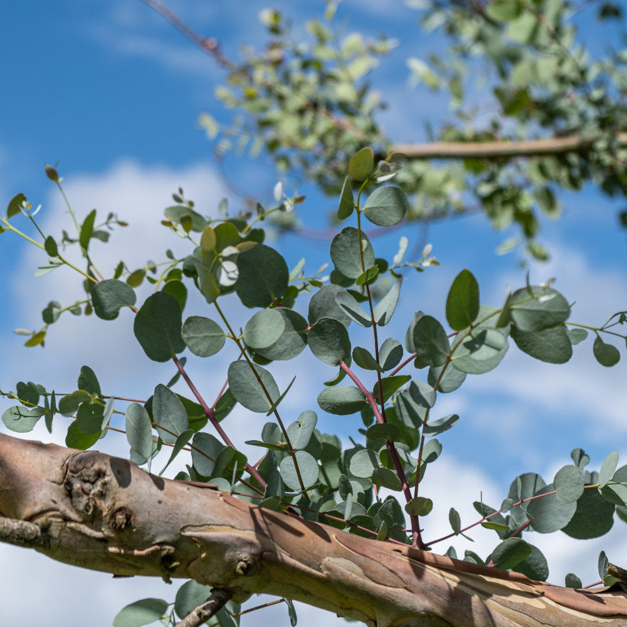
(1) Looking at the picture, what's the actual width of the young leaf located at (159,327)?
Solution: 0.03 meters.
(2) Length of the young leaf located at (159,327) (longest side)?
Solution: 0.04 meters.
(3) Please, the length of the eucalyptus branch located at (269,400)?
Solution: 0.14 meters.
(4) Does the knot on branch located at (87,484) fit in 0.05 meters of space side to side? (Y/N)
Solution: Y.
